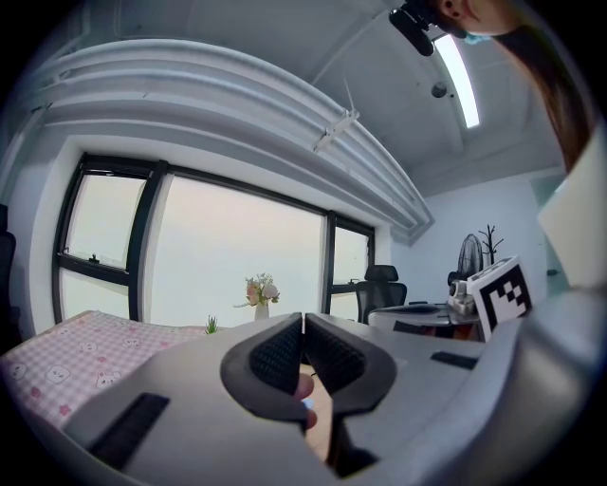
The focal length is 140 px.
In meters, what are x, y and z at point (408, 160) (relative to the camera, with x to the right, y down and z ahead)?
(2.119, -1.655, 2.277)

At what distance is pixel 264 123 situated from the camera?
78.6 cm

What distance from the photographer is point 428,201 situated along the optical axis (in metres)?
2.161

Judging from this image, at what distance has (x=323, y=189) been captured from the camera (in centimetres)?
123.8

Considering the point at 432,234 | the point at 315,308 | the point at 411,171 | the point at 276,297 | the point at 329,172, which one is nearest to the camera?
the point at 276,297

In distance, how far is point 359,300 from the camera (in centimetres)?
135.5

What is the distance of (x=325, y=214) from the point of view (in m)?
1.610

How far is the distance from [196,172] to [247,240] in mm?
707

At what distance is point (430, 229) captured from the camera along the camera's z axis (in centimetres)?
210.0

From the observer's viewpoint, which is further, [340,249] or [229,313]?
[340,249]

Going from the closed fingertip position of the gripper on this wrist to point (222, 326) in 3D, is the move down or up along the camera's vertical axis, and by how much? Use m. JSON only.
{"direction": "down", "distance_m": 0.619}

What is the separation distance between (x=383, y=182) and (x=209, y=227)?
166.8cm

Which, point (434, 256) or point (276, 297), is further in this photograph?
point (434, 256)

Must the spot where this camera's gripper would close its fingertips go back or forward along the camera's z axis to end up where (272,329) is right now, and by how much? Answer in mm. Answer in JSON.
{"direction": "back", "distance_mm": 30}

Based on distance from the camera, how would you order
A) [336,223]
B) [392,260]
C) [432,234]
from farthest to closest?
1. [432,234]
2. [392,260]
3. [336,223]

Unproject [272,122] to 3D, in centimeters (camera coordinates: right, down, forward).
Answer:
(-19.6, -77.1, 75.3)

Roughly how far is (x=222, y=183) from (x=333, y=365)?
132.0cm

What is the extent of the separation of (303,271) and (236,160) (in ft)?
3.678

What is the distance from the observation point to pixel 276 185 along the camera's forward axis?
1171mm

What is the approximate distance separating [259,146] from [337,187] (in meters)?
0.798

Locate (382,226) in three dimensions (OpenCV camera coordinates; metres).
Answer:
(1.181, -0.244, 1.965)

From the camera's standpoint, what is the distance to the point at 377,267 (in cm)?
142.0

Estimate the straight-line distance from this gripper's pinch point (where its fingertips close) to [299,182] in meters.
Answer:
1.127

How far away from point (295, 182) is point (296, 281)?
0.908 meters

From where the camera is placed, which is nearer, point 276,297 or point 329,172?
point 276,297

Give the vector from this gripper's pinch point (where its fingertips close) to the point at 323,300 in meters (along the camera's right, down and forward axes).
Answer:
(0.212, 0.561, 1.344)

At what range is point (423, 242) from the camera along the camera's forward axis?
2.182 m
